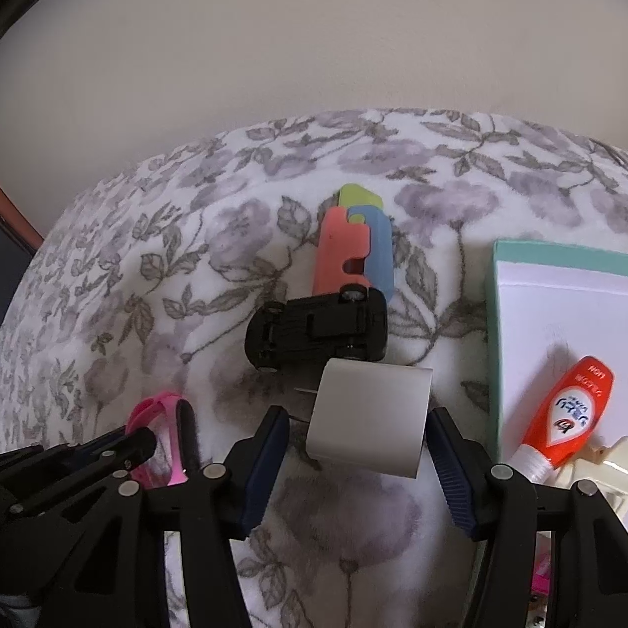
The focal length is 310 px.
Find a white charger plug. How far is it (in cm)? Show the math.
Pixel: (374, 419)
Edge pixels: (314, 404), (424, 425)
Apparent size = √((424 - 314)² + (425 - 404)²) = 112 px
Actual size ≈ 4.1 cm
Depth = focal length × actual size / apparent size = 310 × 4.1 / 112 = 11.3 cm
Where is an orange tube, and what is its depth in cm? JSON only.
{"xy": [568, 414], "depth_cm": 10.0}
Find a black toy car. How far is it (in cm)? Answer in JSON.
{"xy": [319, 329], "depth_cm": 13.6}
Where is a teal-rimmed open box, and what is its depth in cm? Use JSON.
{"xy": [573, 260], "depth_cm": 12.9}
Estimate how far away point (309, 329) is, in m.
0.139
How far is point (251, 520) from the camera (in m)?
0.068
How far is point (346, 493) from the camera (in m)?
0.127
